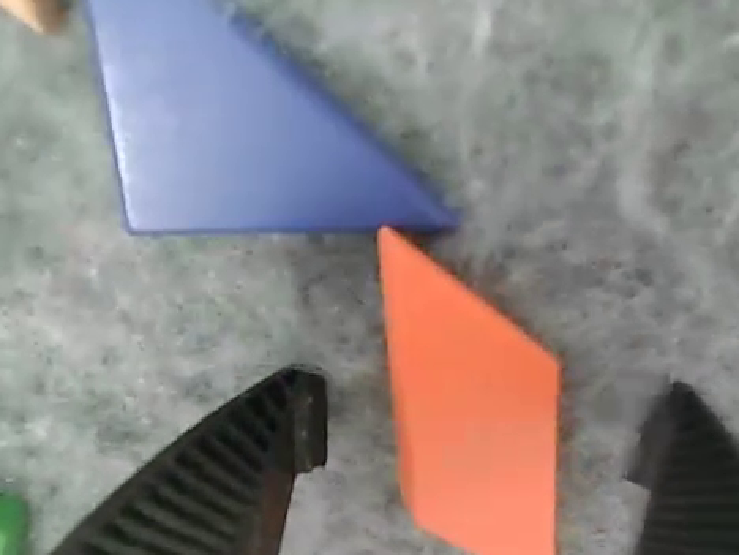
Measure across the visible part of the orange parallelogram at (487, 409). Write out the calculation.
True size ~ 2.6 cm
Edges: (394, 418), (559, 403)
Size in pixels = sqrt((559 - 394)**2 + (418 - 403)**2) = 166 px
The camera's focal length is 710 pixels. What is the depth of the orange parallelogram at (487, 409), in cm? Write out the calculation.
Distance from the camera = focal length * true size / size in pixels = 710 * 2.6 / 166 = 11.1 cm
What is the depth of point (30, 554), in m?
0.132
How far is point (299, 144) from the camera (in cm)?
9.9
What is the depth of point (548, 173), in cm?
10.7
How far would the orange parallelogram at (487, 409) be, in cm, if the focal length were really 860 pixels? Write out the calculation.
Distance from the camera = focal length * true size / size in pixels = 860 * 2.6 / 166 = 13.5 cm
